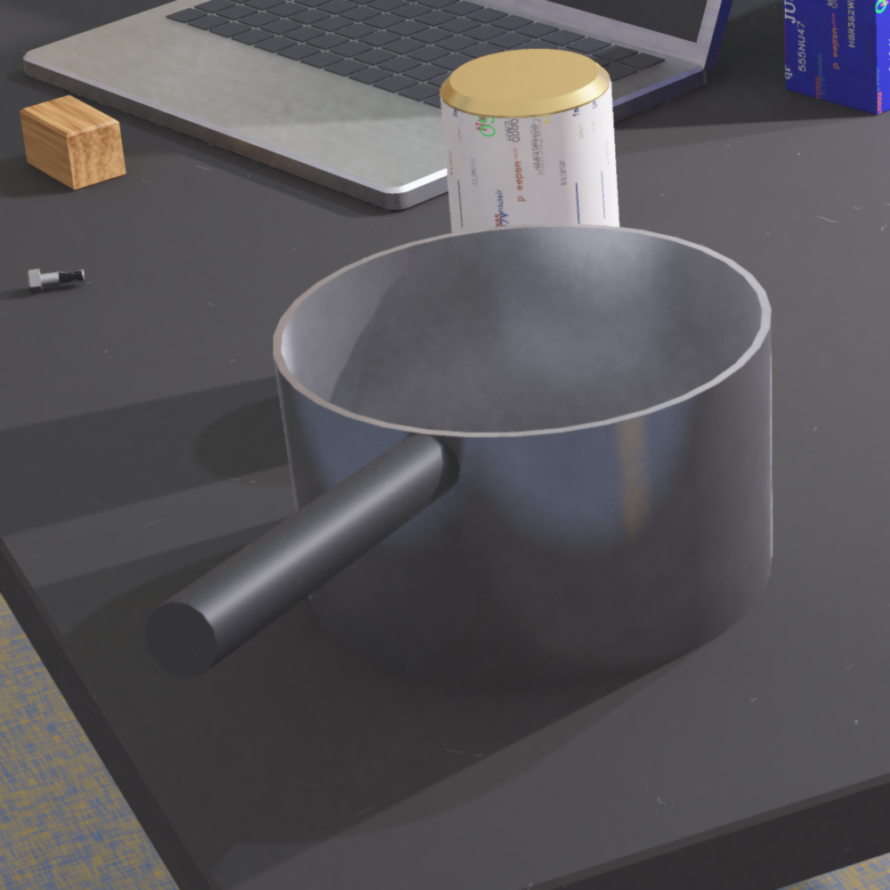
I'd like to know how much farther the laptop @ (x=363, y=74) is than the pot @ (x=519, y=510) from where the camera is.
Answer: Roughly 0.5 m farther from the camera.
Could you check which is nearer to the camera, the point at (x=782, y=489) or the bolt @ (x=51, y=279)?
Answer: The point at (x=782, y=489) is closer to the camera.
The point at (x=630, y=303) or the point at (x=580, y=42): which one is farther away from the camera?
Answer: Probably the point at (x=580, y=42).
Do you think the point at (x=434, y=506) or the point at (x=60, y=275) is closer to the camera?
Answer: The point at (x=434, y=506), it seems.
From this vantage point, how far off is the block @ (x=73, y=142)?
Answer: The camera is 1.4 m from the block @ (x=73, y=142).
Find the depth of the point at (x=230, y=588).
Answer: 0.8 m, roughly.
